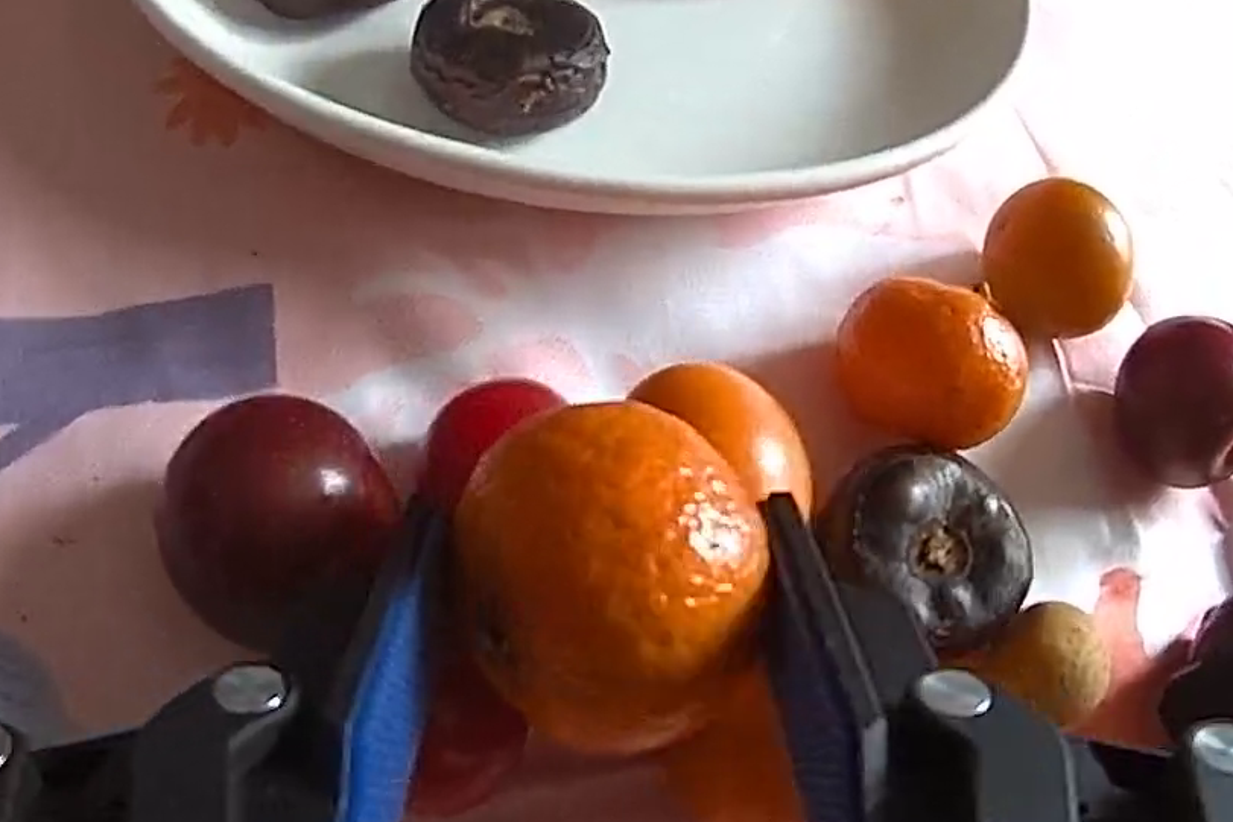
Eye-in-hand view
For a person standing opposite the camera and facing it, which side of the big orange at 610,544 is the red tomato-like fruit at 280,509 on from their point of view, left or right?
right
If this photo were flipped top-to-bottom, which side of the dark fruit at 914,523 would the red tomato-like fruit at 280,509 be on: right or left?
left
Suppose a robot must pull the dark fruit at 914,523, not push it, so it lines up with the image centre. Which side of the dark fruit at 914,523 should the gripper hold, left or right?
left
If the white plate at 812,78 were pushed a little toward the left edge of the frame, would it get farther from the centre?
no
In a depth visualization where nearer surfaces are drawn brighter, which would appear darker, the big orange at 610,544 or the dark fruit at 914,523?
the dark fruit
